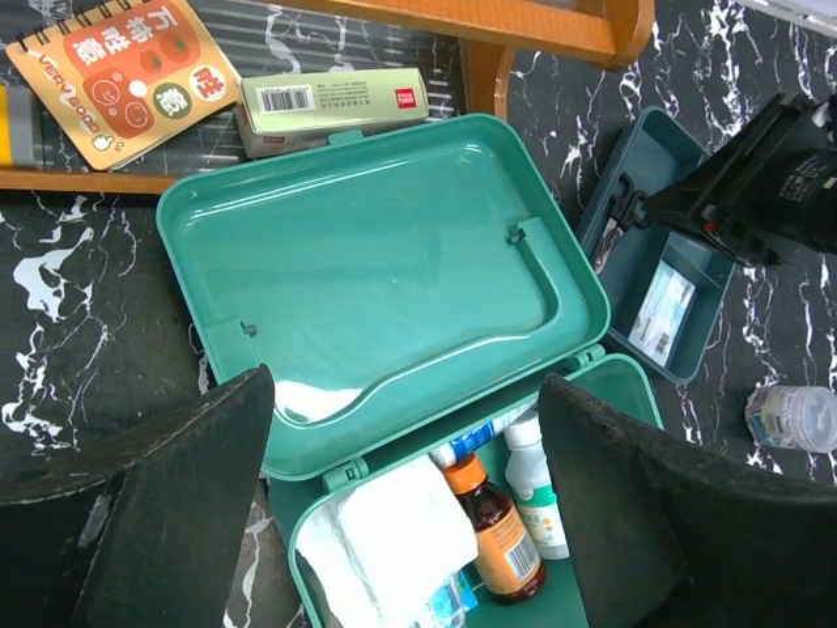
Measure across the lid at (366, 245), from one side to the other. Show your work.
Physical size: about 15.6 cm
Edges: (321, 150), (447, 413)
Size in pixels = sqrt((447 - 321)^2 + (413 - 150)^2) = 292 px
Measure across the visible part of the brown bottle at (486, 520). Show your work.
Physical size: about 10.2 cm
Edges: (458, 463), (526, 599)
Size in pixels = sqrt((526 - 458)^2 + (599 - 463)^2) = 152 px
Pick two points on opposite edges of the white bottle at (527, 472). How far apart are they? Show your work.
Physical size: about 9.8 cm
Edges: (516, 421), (547, 559)
Size in pixels = sqrt((547 - 516)^2 + (559 - 421)^2) = 141 px
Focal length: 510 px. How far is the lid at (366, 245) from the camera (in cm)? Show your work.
Distance from the camera = focal length * physical size / size in pixels = 510 * 15.6 / 292 = 27.2 cm
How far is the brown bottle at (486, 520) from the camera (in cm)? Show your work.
Distance from the camera = focal length * physical size / size in pixels = 510 * 10.2 / 152 = 34.2 cm
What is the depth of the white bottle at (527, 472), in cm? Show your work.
Distance from the camera = focal length * physical size / size in pixels = 510 * 9.8 / 141 = 35.4 cm
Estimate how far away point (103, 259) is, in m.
0.307
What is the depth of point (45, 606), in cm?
6.2
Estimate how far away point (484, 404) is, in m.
0.266
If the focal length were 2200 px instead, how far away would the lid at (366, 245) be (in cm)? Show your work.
Distance from the camera = focal length * physical size / size in pixels = 2200 * 15.6 / 292 = 117.5 cm
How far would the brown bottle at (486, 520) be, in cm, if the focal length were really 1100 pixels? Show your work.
Distance from the camera = focal length * physical size / size in pixels = 1100 * 10.2 / 152 = 73.8 cm
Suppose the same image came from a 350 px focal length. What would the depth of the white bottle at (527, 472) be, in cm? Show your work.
Distance from the camera = focal length * physical size / size in pixels = 350 * 9.8 / 141 = 24.3 cm
